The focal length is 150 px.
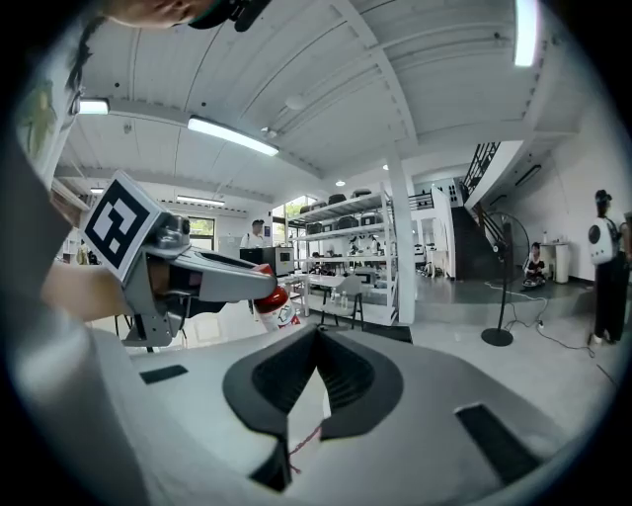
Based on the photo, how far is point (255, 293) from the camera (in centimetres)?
14.4

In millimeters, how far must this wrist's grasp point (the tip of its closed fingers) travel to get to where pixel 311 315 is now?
2714

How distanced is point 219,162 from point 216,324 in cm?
297.7

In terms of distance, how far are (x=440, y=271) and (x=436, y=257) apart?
2.463 feet

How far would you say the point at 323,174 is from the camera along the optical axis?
2.994 meters

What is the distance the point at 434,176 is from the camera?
675.7 centimetres

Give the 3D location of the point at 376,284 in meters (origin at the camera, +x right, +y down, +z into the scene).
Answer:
(0.790, 0.453, 1.847)

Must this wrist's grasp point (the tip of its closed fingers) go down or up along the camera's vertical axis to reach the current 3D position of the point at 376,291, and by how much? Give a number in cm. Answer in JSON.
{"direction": "down", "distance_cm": 47.7}

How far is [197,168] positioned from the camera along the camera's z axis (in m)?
2.327

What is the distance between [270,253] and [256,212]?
3962 millimetres

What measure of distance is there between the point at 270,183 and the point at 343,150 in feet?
6.367

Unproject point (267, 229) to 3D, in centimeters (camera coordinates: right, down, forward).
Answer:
(-214.4, -86.3, 623.9)

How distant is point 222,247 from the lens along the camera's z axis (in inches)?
181.18

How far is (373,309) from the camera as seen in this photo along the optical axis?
219.8 cm

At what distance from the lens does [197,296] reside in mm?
111

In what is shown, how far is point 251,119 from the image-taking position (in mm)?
1484

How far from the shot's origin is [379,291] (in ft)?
5.838

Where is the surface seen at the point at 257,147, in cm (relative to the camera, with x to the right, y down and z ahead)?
(-80.0, -137.6, 170.2)

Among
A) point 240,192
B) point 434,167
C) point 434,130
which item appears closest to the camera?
point 434,130

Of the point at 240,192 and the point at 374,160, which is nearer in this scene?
the point at 374,160

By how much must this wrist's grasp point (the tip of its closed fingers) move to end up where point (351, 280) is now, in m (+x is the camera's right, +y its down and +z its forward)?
(0.475, 0.361, 1.858)

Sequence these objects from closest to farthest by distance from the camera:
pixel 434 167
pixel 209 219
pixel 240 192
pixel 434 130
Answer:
pixel 434 130 < pixel 240 192 < pixel 209 219 < pixel 434 167

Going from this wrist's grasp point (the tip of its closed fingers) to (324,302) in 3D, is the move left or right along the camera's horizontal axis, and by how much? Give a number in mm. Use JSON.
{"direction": "right", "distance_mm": 110}

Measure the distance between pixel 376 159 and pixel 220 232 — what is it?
17.699 feet

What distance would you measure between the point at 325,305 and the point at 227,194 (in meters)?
3.559

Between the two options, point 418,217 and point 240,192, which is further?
point 418,217

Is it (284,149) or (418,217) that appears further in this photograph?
(418,217)
